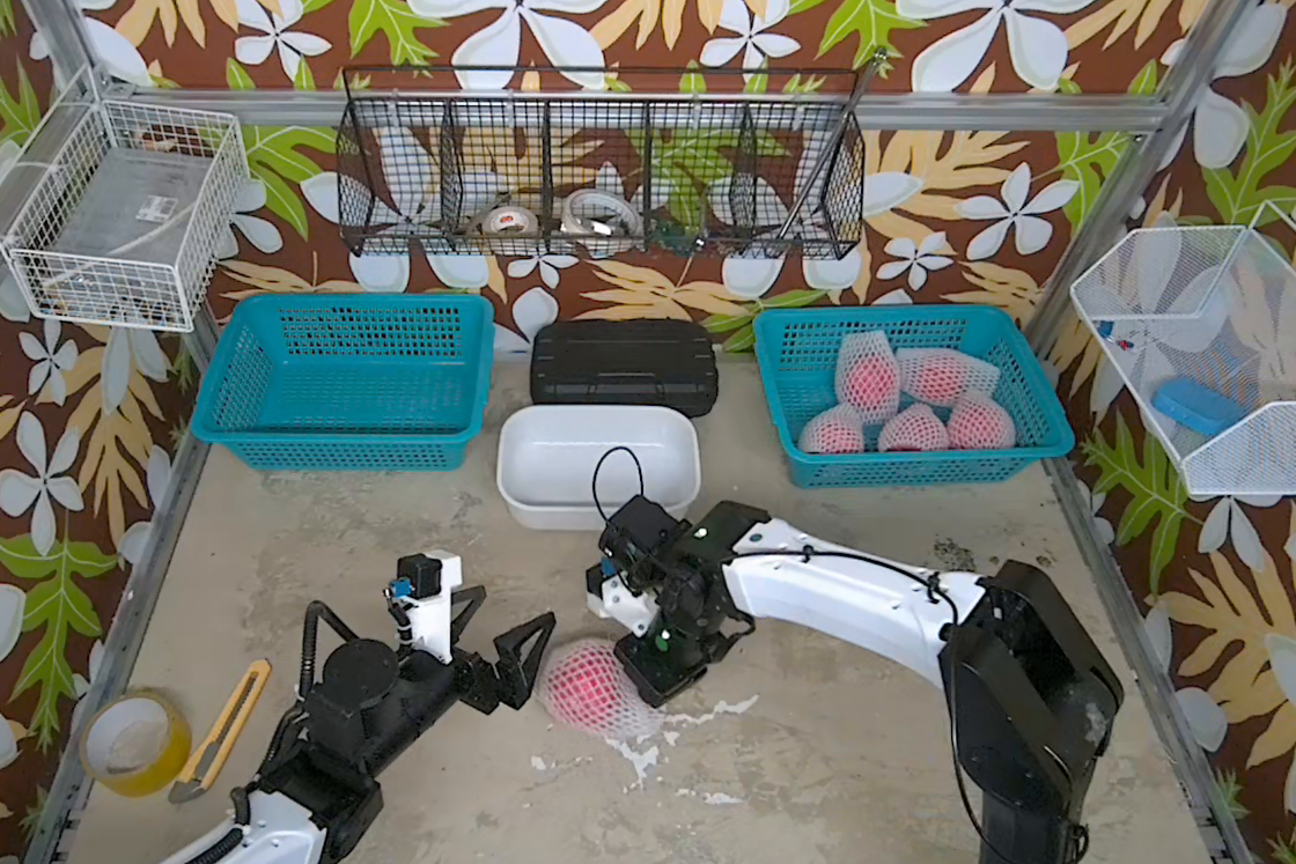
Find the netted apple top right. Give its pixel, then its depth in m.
(934, 375), 1.125 m
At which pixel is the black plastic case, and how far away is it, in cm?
(572, 359), 115.7 cm
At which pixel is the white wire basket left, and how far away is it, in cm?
(119, 213), 86.8 cm
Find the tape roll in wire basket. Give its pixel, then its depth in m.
(508, 219), 0.981 m
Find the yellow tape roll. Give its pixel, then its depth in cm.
(138, 741), 88.0 cm
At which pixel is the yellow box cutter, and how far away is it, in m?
(211, 761), 0.857 m
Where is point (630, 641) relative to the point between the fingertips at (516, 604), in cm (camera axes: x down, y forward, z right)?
3.1, -2.0, 10.8
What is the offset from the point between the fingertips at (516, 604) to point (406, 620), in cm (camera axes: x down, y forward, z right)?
-0.7, -10.6, -8.4
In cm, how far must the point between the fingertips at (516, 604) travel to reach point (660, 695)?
15.9
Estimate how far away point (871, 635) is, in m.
0.560
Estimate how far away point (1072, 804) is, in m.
0.502
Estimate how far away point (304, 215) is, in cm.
108.4
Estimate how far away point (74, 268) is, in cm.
77.5
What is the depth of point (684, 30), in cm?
89.9
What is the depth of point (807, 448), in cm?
103.7
